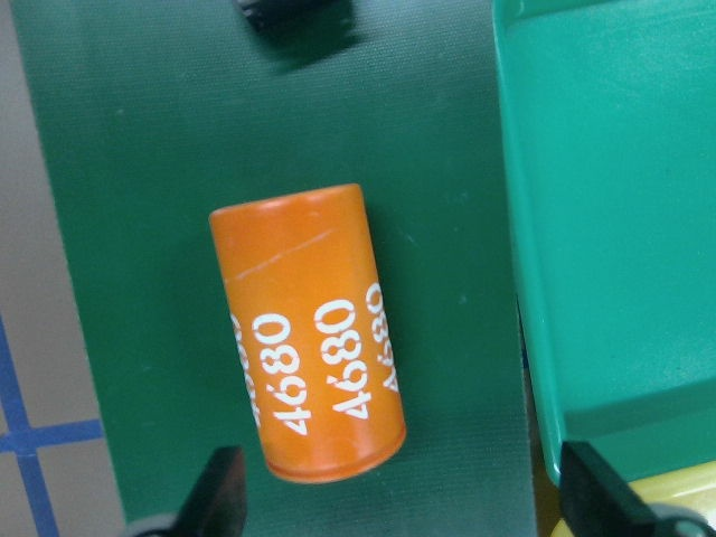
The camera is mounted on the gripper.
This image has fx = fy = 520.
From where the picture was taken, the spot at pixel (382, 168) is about 17.1 cm away.
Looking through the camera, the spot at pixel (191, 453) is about 17.9 cm away.
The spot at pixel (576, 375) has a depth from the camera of 26.1 cm.
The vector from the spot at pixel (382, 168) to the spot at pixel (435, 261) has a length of 3.6 cm.
